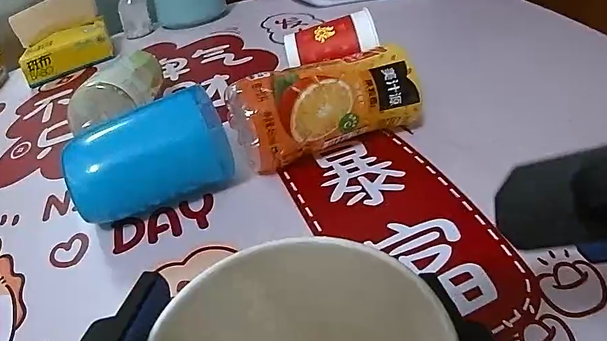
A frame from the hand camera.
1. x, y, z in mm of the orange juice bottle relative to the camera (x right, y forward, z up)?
(5, 248, 36)
